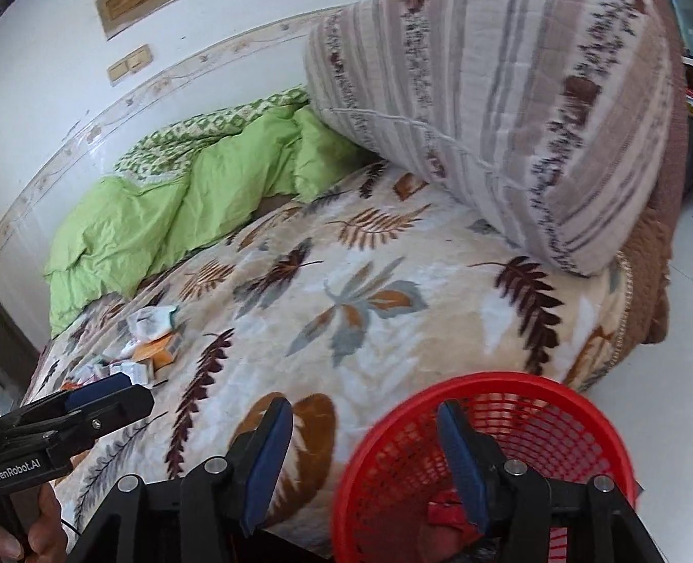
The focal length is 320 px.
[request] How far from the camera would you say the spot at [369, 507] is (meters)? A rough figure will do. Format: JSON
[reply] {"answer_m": 0.20}
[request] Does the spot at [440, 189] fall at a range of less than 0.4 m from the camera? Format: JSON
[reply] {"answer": false}
